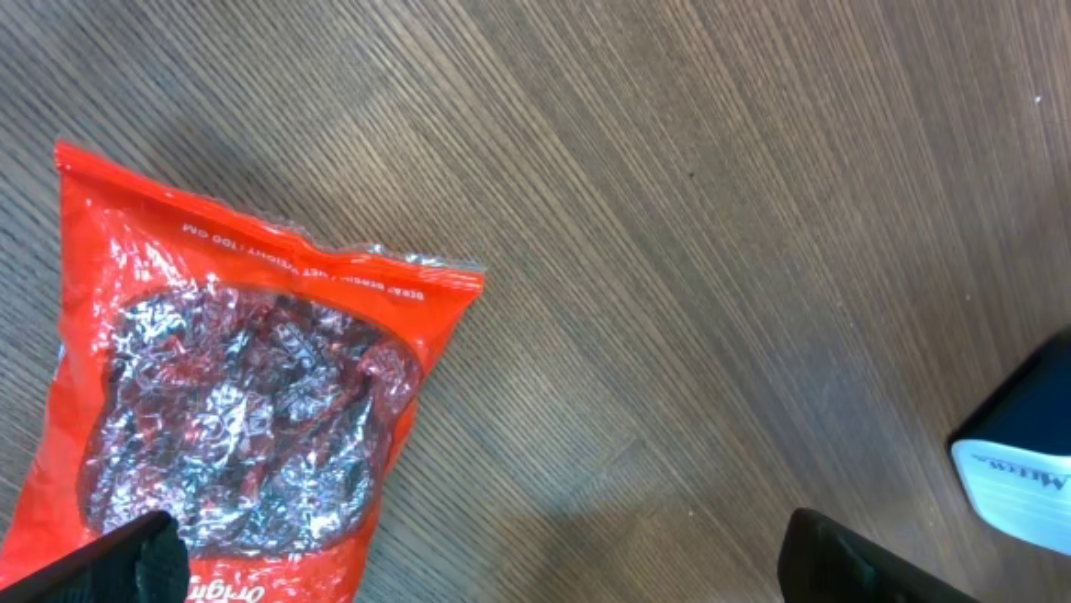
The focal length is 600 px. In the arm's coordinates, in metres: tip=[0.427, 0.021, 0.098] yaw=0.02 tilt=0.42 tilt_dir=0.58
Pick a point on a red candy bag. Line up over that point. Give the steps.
Red candy bag: at (252, 341)
Spot straight below the gripper: (377, 385)
Error right in the picture ≈ -0.033 m
Error up in the picture ≈ 0.016 m
Picture right, in the arm's axes = (cos(yaw), sin(yaw)) = (cos(0.02), sin(0.02)) = (1.000, 0.020)
Picture up, in the arm's axes = (-sin(yaw), cos(yaw)) = (-0.020, 1.000)
Move = error right · picture right + error up · picture up = -0.033 · (1.000, 0.020) + 0.016 · (-0.020, 1.000) = (-0.033, 0.015) m
Goal = tip + move = (0.427, 0.021) + (-0.033, 0.015) = (0.394, 0.036) m
Length of the move = √((-0.033)² + 0.015²) = 0.036 m
Lined up already (within 0.02 m)? 0.036 ≥ 0.02, so no
